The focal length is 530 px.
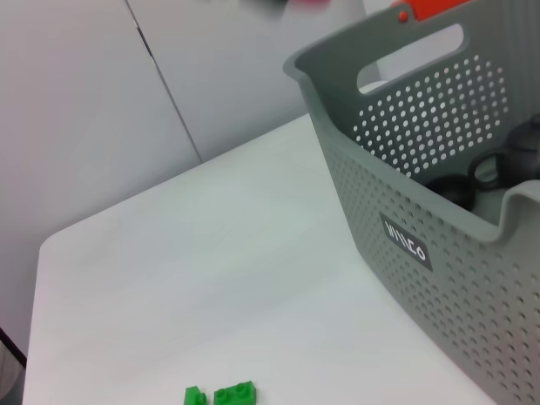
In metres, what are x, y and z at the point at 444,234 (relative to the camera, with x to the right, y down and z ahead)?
(0.092, 0.017, 0.280)

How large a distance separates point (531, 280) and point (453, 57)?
31.8 cm

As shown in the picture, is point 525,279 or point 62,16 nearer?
point 525,279

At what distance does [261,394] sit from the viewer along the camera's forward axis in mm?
406

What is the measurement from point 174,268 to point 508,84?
39.4 cm

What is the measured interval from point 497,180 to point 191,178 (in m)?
0.432

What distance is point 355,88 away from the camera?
468 millimetres

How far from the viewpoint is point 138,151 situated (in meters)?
0.807

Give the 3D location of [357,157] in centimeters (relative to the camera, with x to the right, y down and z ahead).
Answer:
(5.6, -2.9, 33.5)

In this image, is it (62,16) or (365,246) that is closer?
(365,246)

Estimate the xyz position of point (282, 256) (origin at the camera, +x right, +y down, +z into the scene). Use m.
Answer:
(0.013, 0.055, 0.539)

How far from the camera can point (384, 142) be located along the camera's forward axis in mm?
499

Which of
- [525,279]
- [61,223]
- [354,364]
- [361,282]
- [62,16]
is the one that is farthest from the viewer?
[61,223]

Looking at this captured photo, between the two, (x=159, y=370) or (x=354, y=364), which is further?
(x=159, y=370)

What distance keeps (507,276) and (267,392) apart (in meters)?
0.226

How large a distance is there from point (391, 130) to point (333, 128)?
0.458 ft

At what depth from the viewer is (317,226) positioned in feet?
1.840

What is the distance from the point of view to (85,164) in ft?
2.583

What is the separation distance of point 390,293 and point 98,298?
0.337 metres

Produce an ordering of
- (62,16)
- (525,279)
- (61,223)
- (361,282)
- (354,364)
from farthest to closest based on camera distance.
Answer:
(61,223), (62,16), (361,282), (354,364), (525,279)

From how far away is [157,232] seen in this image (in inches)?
26.66

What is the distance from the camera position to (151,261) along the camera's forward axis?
623 millimetres

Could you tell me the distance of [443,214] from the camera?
257 mm
